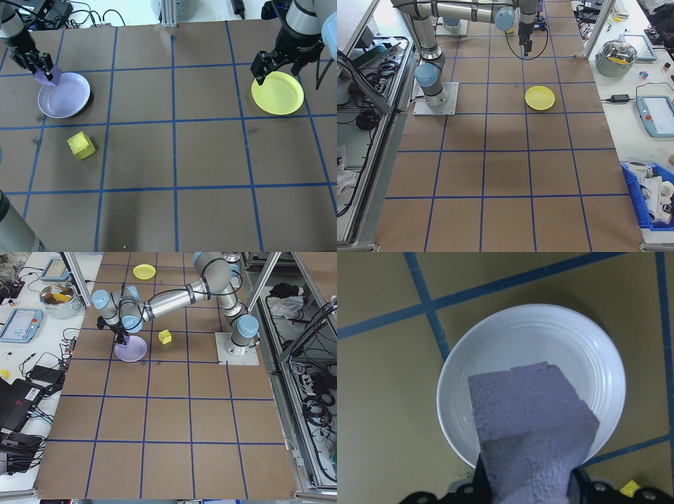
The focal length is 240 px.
**What's the range from the camera to the lavender plate located at (x=521, y=337)? Spell it out.**
twenty-five centimetres

**What's the range from the camera to the purple block located at (x=531, y=420)? Spell it out.**
eleven centimetres

**What's the range from the camera to the spot at pixel (x=378, y=392)? Spell it out.**
twenty-five centimetres

**What's the range from the camera to the spot at pixel (x=499, y=456)? Spell it out.**
eleven centimetres

**What's the range from the camera to the spot at pixel (x=500, y=317)? Spell it out.**
twenty-two centimetres

